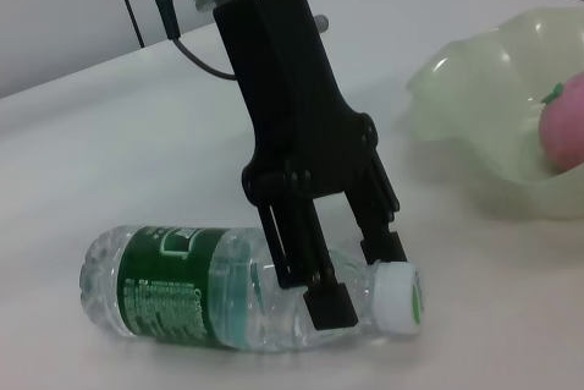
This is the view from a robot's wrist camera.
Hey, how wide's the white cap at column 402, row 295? 24 millimeters
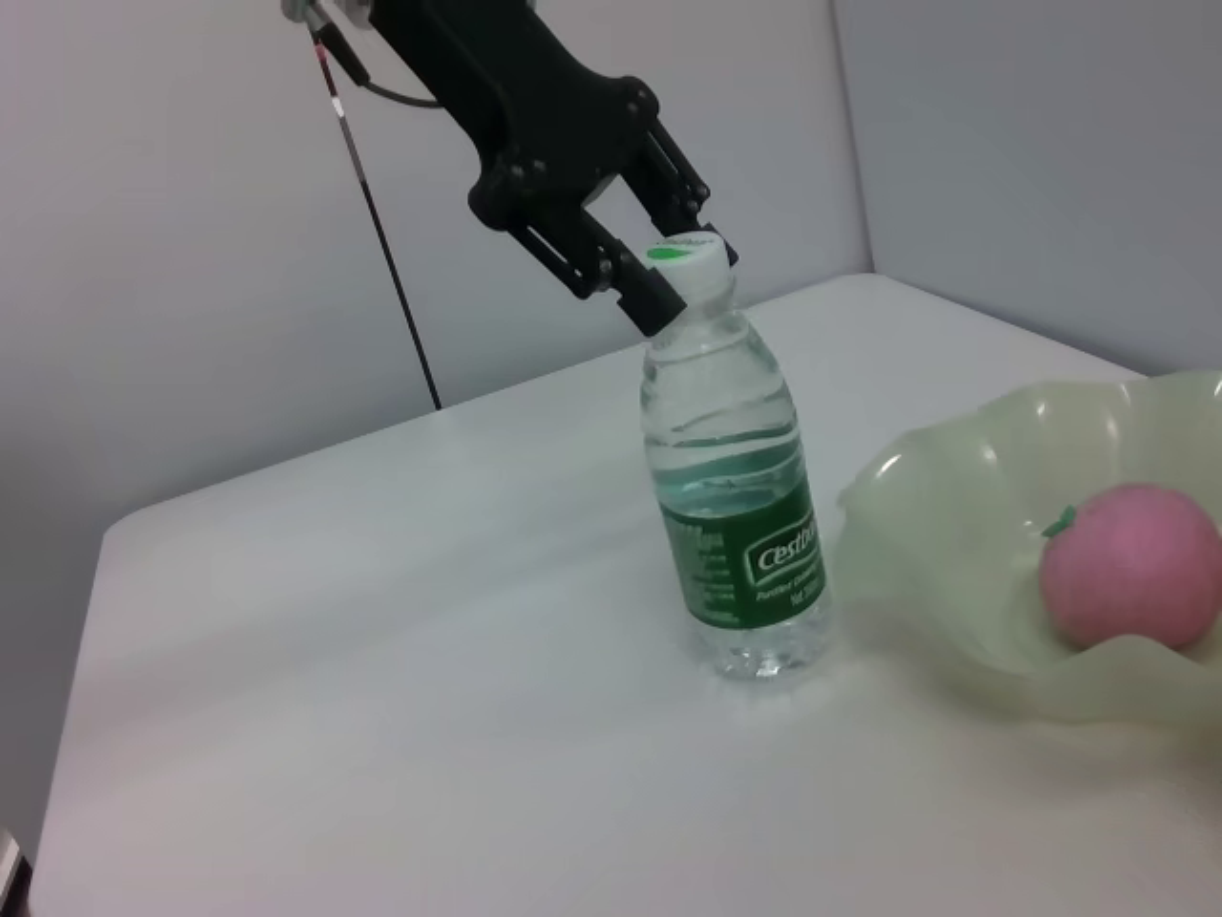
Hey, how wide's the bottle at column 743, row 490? 58 millimeters
